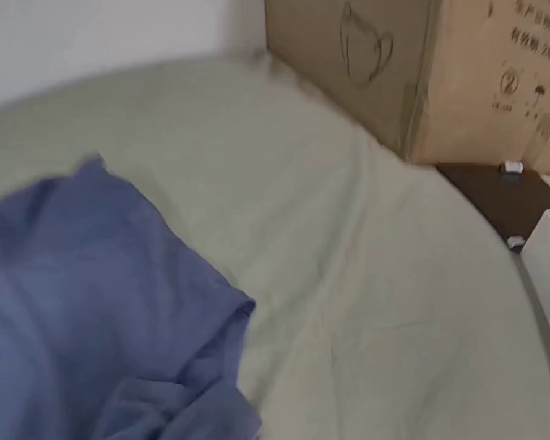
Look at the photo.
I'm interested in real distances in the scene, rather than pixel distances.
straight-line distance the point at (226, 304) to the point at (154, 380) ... 0.08 meters.
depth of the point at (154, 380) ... 0.20 meters.
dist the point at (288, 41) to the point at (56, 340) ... 0.77 meters.
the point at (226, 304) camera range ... 0.25 meters.
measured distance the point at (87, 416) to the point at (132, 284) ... 0.11 meters.
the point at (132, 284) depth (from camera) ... 0.26 meters.
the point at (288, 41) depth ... 0.76 meters.
